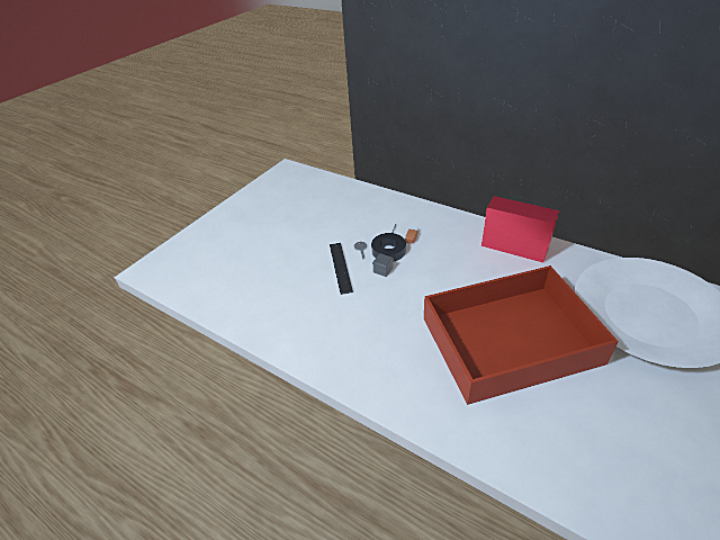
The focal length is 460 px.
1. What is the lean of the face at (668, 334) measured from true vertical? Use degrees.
90
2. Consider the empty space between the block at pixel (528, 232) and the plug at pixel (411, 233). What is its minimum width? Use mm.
125
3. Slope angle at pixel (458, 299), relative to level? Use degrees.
90
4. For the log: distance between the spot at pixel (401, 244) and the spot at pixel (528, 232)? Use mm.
229
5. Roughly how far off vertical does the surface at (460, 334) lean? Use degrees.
90
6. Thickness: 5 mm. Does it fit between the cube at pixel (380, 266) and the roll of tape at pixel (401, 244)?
Yep
